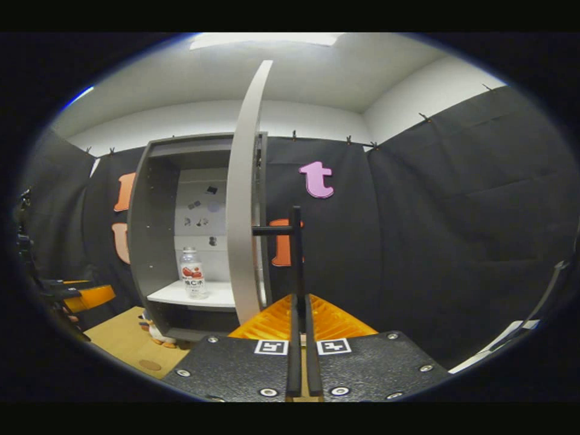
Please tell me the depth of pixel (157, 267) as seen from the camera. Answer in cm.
Roughly 50.7 cm
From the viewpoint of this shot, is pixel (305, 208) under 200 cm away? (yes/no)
Yes
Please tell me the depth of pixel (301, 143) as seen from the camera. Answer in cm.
Roughly 106.8 cm
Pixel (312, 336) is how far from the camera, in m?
Roughly 0.078 m
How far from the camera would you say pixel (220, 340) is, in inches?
Roughly 2.5 in
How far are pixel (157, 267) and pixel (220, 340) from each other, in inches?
Roughly 24.2 in
